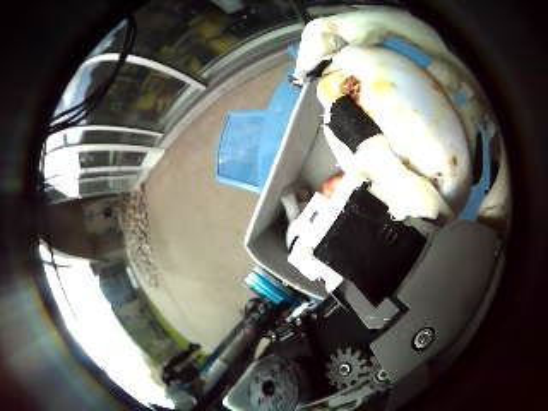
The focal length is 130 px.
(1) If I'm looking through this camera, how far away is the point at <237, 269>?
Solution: 1.49 m from the camera.
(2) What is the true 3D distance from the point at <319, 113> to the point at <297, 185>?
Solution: Best guess: 0.16 m.
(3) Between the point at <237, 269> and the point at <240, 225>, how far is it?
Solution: Around 0.63 m, point to point.
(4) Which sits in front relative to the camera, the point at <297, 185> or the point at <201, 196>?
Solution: The point at <297, 185>.
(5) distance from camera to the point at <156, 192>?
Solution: It's roughly 2.21 m from the lens.
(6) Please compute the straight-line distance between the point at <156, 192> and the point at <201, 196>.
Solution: Best guess: 1.74 m.
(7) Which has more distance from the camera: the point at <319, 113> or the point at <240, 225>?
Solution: The point at <240, 225> is more distant.
